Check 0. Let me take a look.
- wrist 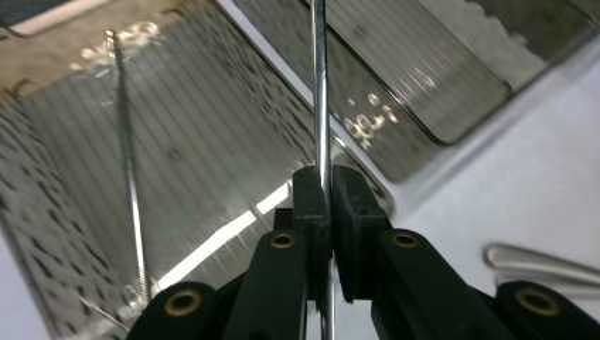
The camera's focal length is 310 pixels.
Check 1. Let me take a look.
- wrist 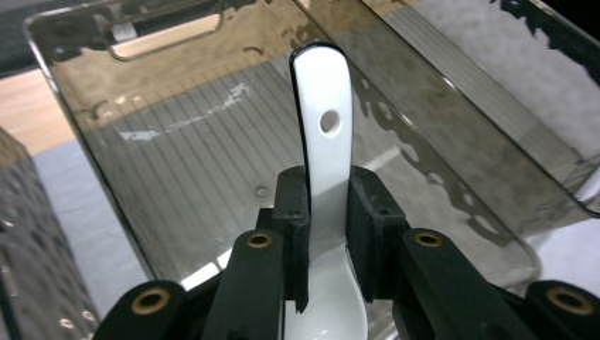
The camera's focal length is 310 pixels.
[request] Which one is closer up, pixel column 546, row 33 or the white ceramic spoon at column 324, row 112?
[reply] the white ceramic spoon at column 324, row 112
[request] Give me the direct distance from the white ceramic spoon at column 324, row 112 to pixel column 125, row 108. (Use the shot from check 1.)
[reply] approx. 0.210 m
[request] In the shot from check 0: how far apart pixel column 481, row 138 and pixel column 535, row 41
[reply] approx. 0.080 m
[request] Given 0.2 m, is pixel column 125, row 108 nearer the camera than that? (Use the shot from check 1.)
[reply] no
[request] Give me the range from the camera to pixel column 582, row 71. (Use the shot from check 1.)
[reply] approx. 0.259 m
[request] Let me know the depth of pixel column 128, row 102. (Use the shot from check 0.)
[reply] approx. 0.244 m
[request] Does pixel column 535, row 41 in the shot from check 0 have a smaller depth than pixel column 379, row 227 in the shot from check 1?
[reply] no
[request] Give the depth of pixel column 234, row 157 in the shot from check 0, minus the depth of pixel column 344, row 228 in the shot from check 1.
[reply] 0.141 m
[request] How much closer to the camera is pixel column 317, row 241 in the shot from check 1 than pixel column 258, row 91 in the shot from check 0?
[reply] 0.130 m
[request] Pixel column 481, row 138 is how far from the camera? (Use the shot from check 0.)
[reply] approx. 0.256 m
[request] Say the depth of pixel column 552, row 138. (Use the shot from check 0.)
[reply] approx. 0.261 m
